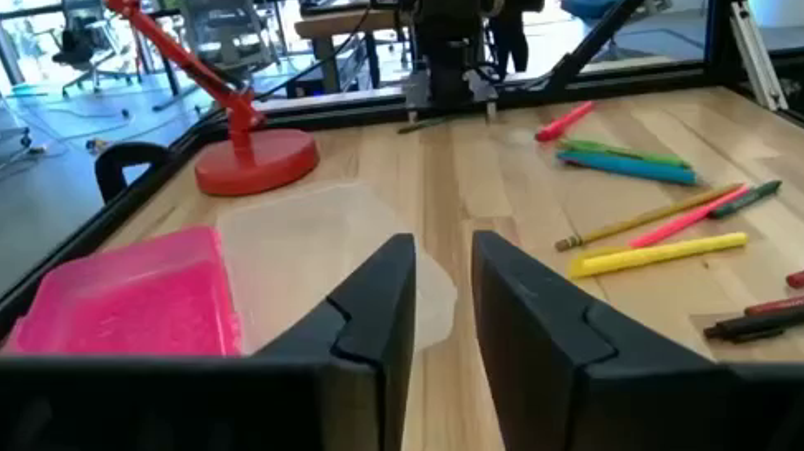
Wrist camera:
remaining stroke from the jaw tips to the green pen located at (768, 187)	30.7 centimeters
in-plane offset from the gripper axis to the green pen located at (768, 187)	right 29.3 centimeters, down 10.9 centimeters
